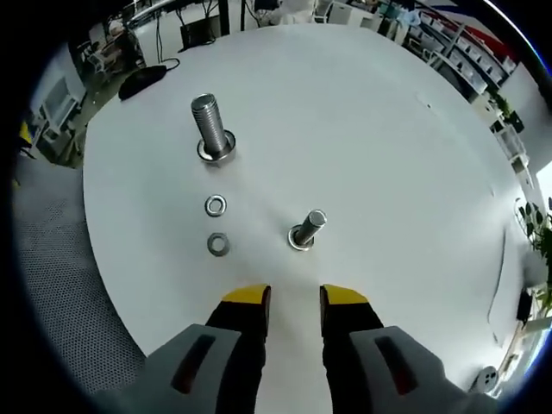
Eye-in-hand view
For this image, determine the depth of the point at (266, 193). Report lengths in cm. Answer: Approx. 15.3 centimetres
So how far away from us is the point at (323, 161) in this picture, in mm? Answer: Approx. 169 millimetres
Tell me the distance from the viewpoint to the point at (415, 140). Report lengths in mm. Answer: Approx. 203 millimetres
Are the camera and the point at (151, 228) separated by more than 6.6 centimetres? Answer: Yes
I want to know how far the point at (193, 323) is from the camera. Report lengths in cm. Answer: Approx. 11.1 centimetres
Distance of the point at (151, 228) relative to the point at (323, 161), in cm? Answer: Approx. 17.5 centimetres
